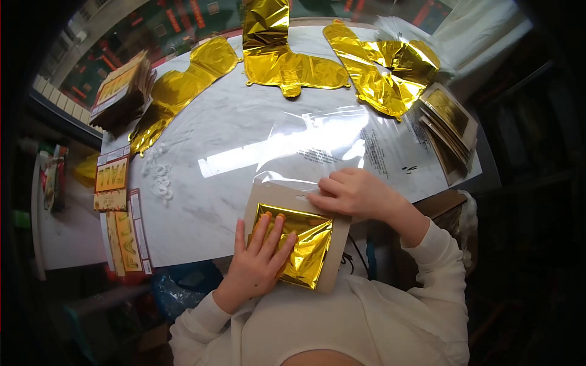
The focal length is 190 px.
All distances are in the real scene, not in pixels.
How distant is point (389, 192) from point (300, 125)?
219 mm

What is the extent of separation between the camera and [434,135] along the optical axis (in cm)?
38.1

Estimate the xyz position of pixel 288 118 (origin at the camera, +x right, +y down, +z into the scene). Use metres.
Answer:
(-0.023, -0.157, 0.369)

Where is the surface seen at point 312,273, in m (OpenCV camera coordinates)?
(0.022, 0.130, 0.291)

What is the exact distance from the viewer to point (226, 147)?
0.356 metres

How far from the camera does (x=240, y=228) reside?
328mm

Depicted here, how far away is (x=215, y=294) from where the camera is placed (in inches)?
11.39

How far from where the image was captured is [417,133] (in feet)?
1.282

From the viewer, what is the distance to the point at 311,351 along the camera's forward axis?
19.4cm

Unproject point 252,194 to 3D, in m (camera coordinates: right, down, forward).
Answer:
(-0.088, 0.001, 0.347)

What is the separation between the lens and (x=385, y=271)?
943mm

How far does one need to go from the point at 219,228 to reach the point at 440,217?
92.3 centimetres

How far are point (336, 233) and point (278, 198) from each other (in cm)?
12.4

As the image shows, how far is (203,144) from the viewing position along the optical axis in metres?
0.350

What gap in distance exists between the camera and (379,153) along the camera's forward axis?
0.375 m
